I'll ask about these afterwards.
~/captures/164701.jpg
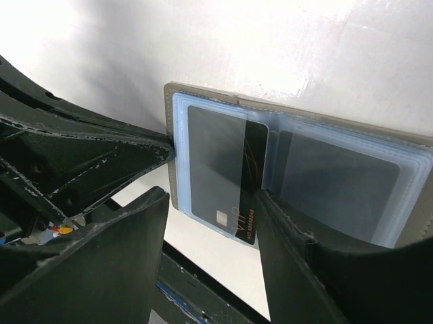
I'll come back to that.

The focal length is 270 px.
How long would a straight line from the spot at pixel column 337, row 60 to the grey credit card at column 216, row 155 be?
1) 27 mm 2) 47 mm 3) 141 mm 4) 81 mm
4
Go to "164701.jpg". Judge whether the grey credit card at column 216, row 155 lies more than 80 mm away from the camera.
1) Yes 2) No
1
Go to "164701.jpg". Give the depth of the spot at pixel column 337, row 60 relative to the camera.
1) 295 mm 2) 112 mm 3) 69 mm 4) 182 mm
2
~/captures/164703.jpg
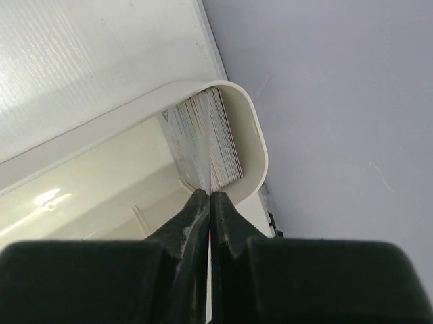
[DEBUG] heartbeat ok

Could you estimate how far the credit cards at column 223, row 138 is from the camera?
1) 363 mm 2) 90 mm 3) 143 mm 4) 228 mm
4
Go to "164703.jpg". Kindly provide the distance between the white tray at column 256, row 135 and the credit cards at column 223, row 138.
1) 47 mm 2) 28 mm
2
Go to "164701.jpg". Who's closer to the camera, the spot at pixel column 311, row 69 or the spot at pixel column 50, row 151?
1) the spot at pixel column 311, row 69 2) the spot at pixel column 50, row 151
1
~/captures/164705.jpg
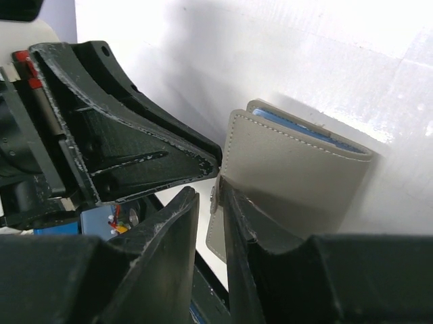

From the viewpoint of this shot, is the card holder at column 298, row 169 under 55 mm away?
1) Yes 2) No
2
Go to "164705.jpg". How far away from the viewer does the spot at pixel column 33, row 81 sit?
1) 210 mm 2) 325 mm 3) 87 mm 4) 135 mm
4
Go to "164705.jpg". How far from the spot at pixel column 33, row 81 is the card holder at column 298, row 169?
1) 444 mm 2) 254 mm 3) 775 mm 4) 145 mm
4
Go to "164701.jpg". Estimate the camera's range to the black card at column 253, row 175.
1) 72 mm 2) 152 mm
2
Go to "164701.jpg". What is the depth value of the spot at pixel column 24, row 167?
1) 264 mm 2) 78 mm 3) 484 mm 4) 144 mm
4
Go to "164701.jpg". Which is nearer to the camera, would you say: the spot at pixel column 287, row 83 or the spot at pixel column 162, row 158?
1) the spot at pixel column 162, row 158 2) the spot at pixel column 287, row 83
2
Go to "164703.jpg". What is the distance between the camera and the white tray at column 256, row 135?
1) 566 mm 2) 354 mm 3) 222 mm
3
